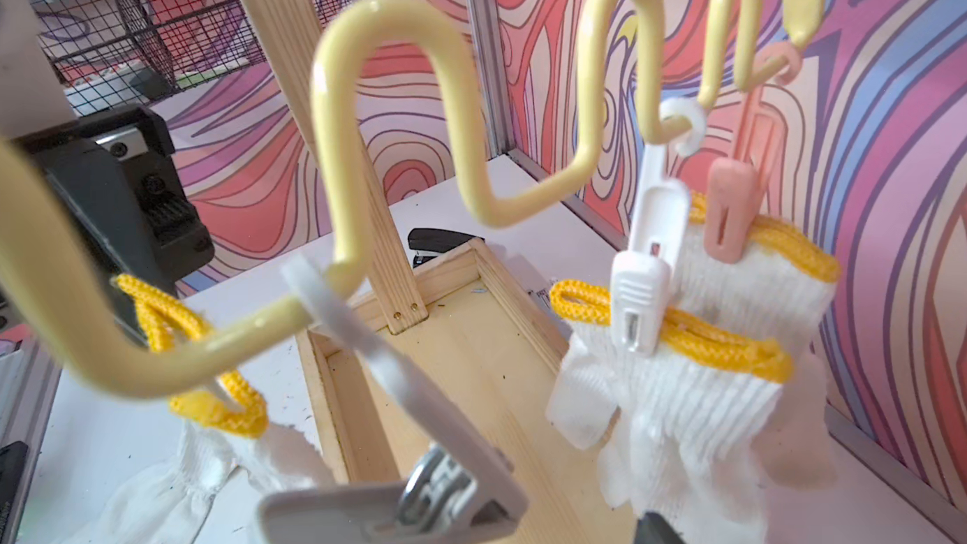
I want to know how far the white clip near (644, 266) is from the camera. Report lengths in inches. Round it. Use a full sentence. The range from the camera to the white clip near (644, 266) is 5 in.
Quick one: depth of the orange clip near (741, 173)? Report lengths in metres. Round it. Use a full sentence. From the viewpoint of this photo, the orange clip near (741, 173) is 0.15 m away.
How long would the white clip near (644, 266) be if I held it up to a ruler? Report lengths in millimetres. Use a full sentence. The true length of the white clip near (644, 266), not its pixel size, is 51 mm.
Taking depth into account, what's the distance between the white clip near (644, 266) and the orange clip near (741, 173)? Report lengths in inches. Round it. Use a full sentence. Measured in 3D, the distance from the white clip near (644, 266) to the orange clip near (741, 173) is 2 in.
